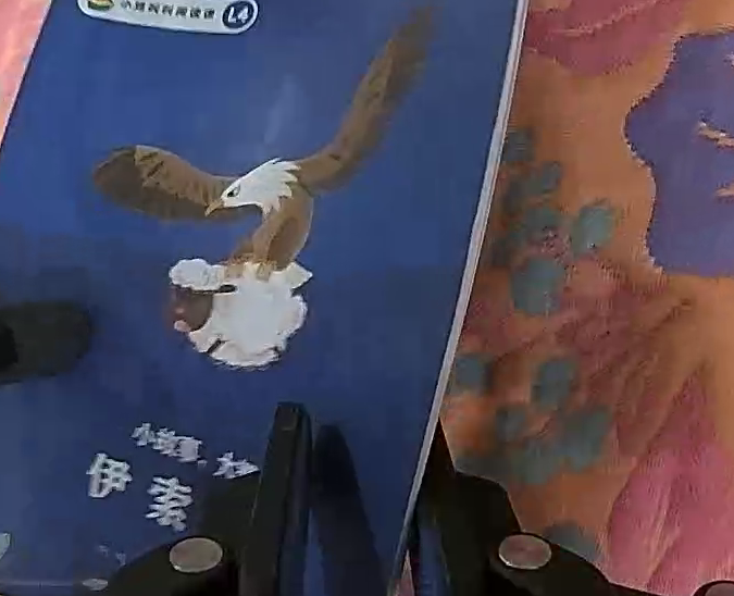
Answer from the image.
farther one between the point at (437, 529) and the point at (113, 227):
the point at (113, 227)
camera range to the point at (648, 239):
12 cm
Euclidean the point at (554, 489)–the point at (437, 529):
5 cm
